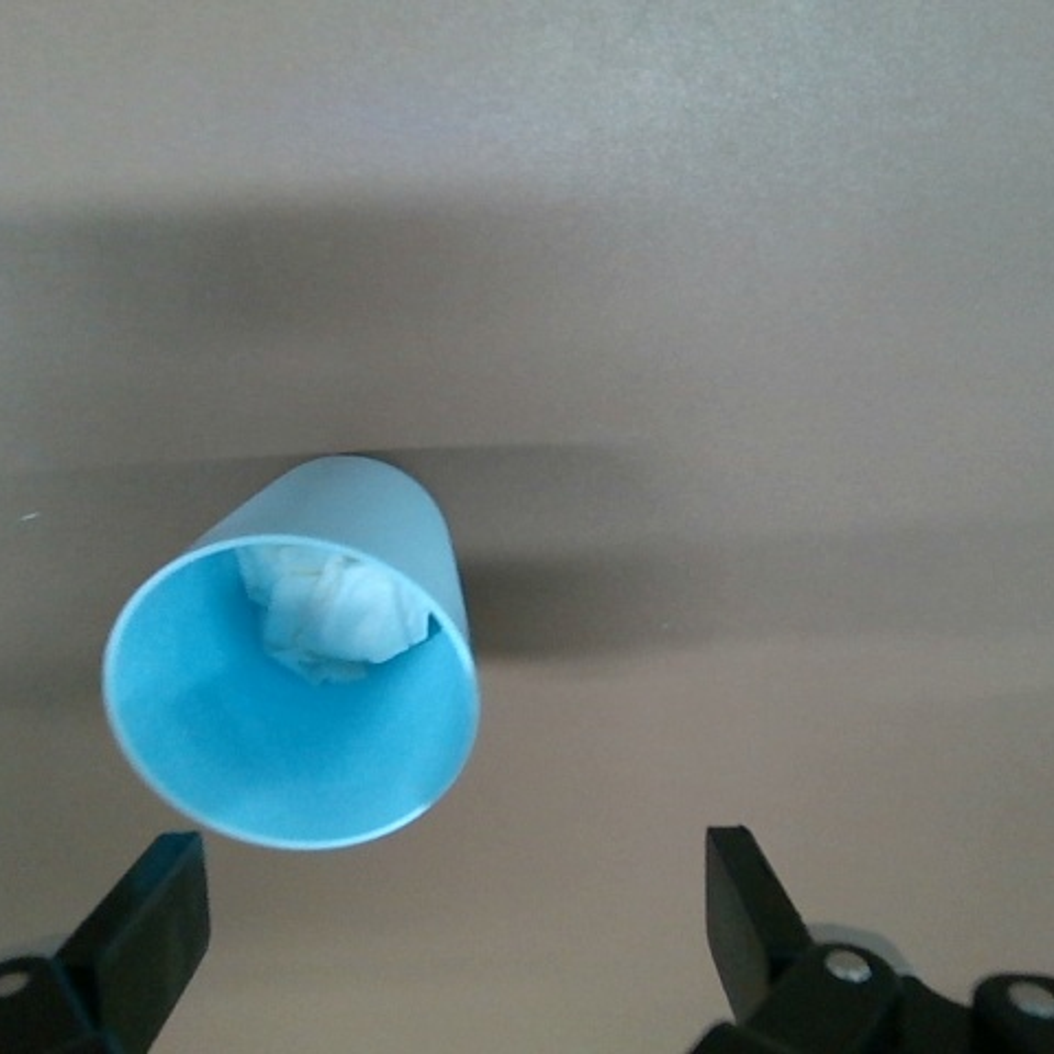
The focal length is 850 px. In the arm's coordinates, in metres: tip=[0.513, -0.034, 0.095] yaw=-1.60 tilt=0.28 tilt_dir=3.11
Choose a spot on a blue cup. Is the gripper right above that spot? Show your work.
Blue cup: at (282, 758)
Going straight down, the gripper lands at: (475, 600)
Error right in the picture ≈ -0.046 m
Error up in the picture ≈ -0.011 m
Picture right, in the arm's axes = (cos(yaw), sin(yaw)) = (cos(-1.60), sin(-1.60)) = (-0.029, -1.000)
Picture up, in the arm's axes = (-sin(yaw), cos(yaw)) = (1.000, -0.029)
Move = error right * picture right + error up * picture up = -0.046 * (-0.029, -1.000) + (-0.011) * (1.000, -0.029) = (-0.010, 0.046) m
Goal = tip + move = (0.513, -0.034) + (-0.010, 0.046) = (0.503, 0.012) m
Length of the move = sqrt((-0.010)^2 + 0.046^2) = 0.047 m
Lined up (within 0.02 m)? 0.047 >= 0.02, so no
